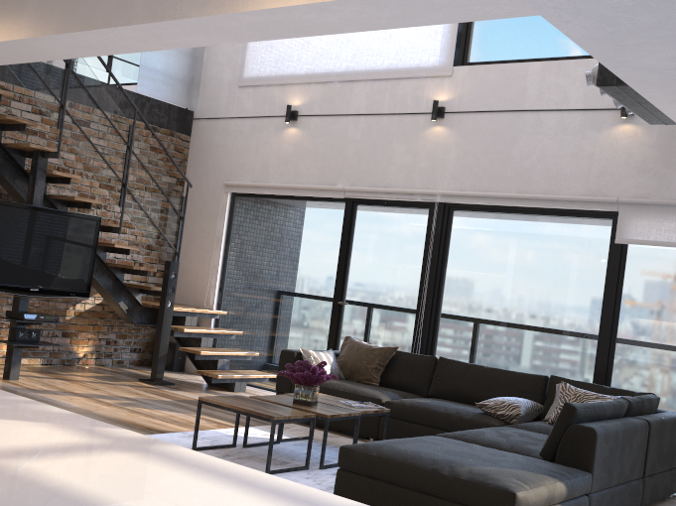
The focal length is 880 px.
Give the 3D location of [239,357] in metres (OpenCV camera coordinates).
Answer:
(-1.01, 1.08, 9.02)

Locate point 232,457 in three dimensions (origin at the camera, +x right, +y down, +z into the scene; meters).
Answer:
(-0.67, 1.30, 5.53)

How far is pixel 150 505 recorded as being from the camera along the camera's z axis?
5.51ft

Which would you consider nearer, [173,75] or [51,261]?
[51,261]

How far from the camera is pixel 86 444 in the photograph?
2128mm

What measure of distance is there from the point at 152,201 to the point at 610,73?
472 centimetres

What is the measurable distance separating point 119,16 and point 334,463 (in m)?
3.15

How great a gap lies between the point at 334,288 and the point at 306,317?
447mm

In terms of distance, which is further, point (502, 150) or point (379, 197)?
point (379, 197)

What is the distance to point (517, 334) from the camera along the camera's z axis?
764 centimetres

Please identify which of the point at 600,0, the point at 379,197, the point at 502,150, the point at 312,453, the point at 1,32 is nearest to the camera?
the point at 600,0

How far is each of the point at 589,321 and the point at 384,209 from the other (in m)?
2.23

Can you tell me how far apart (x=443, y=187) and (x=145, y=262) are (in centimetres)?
351

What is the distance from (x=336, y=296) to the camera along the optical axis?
28.6 ft

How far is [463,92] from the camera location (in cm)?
809

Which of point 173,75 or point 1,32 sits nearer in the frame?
point 1,32

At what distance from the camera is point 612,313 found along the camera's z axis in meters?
7.18

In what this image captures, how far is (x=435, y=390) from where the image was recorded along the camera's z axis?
7.32 meters

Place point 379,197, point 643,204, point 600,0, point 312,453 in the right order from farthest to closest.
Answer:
point 379,197
point 643,204
point 312,453
point 600,0

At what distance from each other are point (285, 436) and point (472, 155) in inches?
122

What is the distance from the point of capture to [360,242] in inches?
341

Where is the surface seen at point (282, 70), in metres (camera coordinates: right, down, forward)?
(-0.59, -1.93, 9.34)

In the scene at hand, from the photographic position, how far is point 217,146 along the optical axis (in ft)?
32.1
